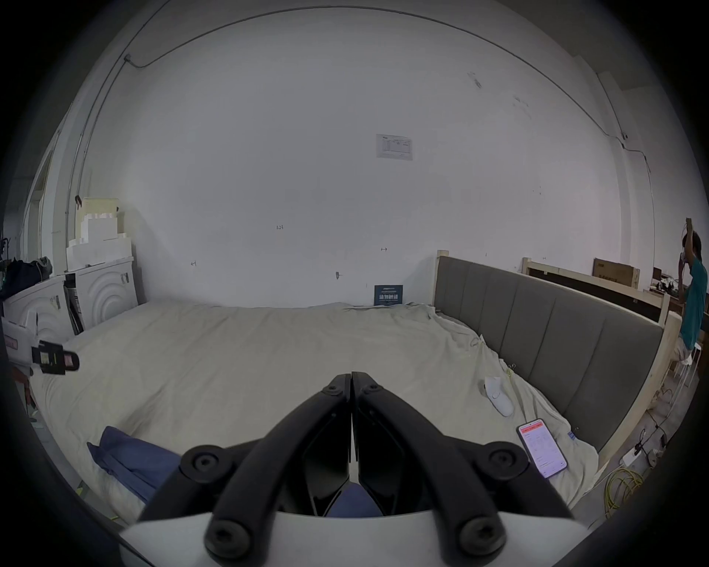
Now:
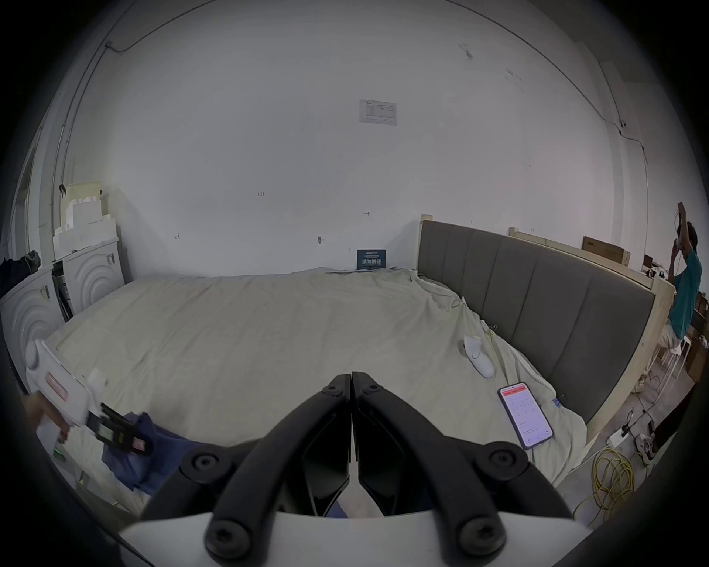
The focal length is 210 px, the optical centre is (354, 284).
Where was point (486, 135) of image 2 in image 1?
[498, 166]
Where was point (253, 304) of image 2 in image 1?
[272, 340]
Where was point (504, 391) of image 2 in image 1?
[522, 428]
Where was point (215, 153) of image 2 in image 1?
[234, 183]
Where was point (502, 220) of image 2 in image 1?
[514, 251]
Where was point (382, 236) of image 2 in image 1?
[398, 271]
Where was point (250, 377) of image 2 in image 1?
[274, 418]
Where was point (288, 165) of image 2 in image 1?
[306, 199]
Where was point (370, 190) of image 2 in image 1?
[387, 226]
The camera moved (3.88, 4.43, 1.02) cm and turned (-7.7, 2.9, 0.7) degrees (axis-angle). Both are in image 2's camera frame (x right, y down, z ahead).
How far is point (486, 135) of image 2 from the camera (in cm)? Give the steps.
In image 1: (498, 166)
Lens distortion: too large to triangulate
Depth ~ 105.3 cm
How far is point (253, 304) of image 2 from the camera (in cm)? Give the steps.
In image 1: (272, 340)
Lens distortion: too large to triangulate
Depth ~ 76.1 cm
